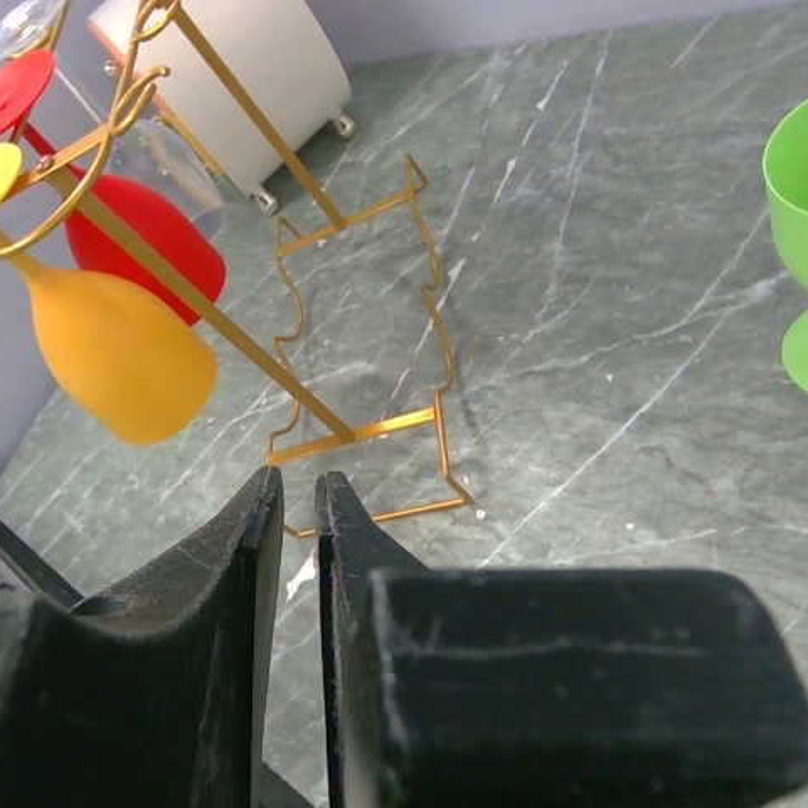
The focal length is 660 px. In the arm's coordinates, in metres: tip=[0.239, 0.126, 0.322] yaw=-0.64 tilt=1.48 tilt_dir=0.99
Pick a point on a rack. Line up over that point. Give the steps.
Rack: pixel (356, 433)
Where the gripper would land: (614, 685)
Offset right in the picture ≈ -0.136 m
Offset up in the picture ≈ 0.182 m
Picture right, in the arm's axes = (cos(yaw), sin(yaw)) = (cos(-0.64), sin(-0.64)) = (0.802, -0.597)
Picture up, in the arm's axes = (-sin(yaw), cos(yaw)) = (0.597, 0.802)
Move = offset right · picture right + offset up · picture up = -0.136 · (0.802, -0.597) + 0.182 · (0.597, 0.802) = (0.000, 0.227) m
Target = tip + move = (0.239, 0.126) + (0.000, 0.227) = (0.239, 0.353) m
Length of the move = √(0.000² + 0.227²) = 0.227 m
Already lined up (within 0.02 m)? 0.227 ≥ 0.02, so no
